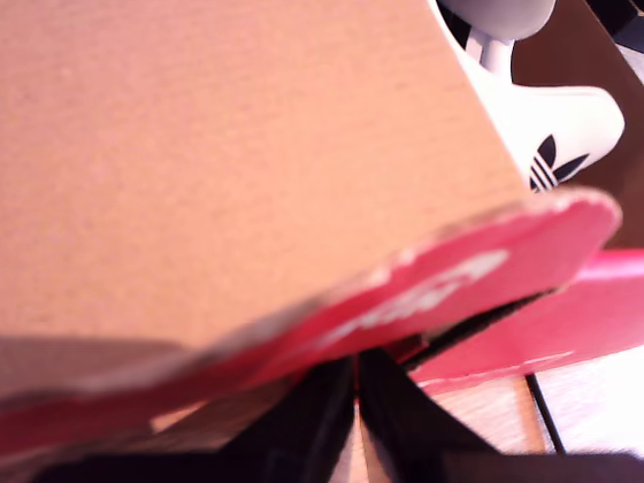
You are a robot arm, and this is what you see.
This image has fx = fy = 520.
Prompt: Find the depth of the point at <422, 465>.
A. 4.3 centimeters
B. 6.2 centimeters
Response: B

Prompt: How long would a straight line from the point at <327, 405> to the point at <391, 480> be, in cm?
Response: 1.7 centimeters

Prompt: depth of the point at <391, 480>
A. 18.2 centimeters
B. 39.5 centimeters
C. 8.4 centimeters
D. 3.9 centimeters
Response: C

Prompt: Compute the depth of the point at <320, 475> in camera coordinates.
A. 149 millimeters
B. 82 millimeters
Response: B

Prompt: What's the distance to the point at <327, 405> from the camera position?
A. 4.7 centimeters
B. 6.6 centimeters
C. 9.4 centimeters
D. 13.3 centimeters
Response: C

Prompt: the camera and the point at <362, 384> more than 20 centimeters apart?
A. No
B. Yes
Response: A

